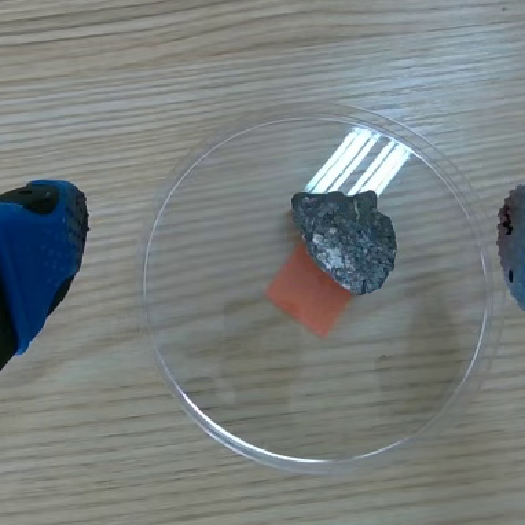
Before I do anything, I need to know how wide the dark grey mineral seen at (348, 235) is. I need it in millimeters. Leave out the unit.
23
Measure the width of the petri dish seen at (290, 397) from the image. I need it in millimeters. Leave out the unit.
94
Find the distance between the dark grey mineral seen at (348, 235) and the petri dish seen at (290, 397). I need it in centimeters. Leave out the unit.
4.4
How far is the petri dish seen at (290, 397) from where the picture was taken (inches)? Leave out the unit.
5.4
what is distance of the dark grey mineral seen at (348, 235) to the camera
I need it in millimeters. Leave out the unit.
139
